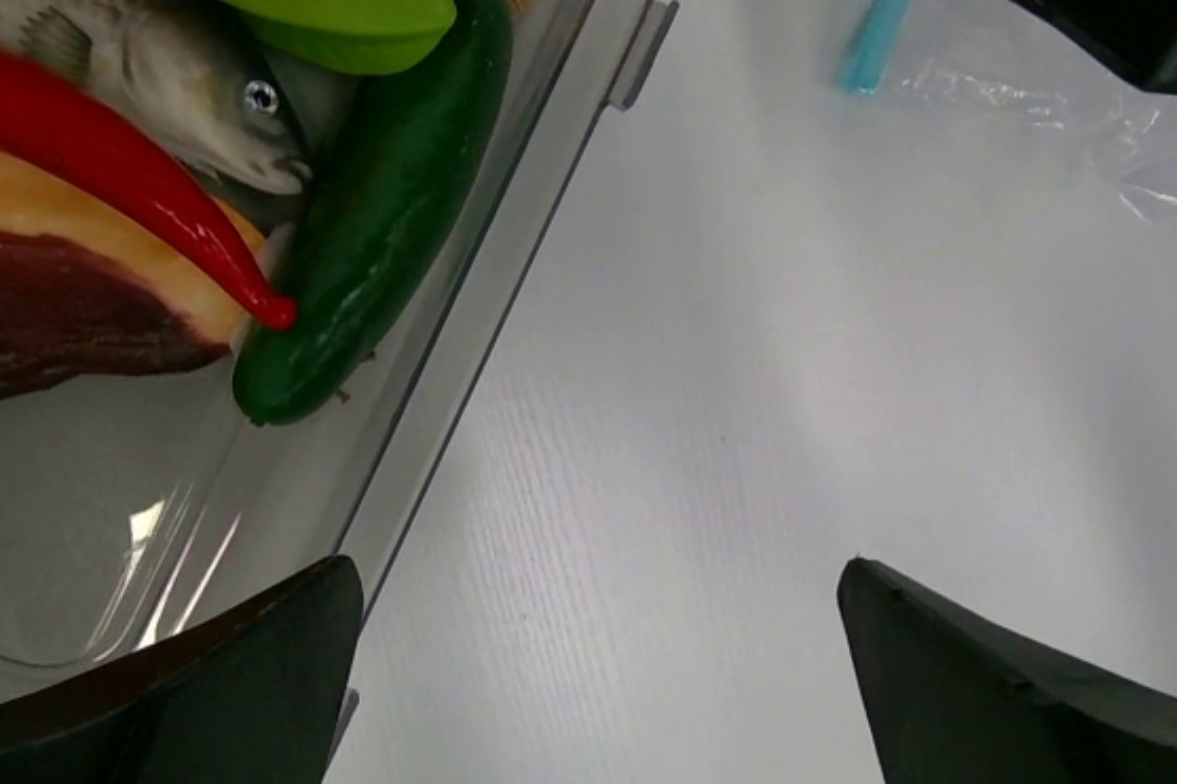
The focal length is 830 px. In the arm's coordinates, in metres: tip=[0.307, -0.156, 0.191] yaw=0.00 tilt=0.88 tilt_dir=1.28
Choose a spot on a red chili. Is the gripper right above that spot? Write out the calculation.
Red chili: at (5, 102)
Going straight down, the gripper lands at: (457, 506)
Offset right in the picture ≈ -0.129 m
Offset up in the picture ≈ 0.114 m
Picture right, in the arm's axes = (cos(yaw), sin(yaw)) = (cos(0.00), sin(0.00)) = (1.000, 0.000)
Picture up, in the arm's axes = (-sin(yaw), cos(yaw)) = (0.000, 1.000)
Move = offset right × picture right + offset up × picture up = -0.129 × (1.000, 0.000) + 0.114 × (0.000, 1.000) = (-0.129, 0.114) m
New position = tip + move = (0.307, -0.156) + (-0.129, 0.114) = (0.178, -0.042) m
Distance to move = √((-0.129)² + 0.114²) = 0.172 m
Lined up (within 0.02 m)? 0.172 ≥ 0.02, so no
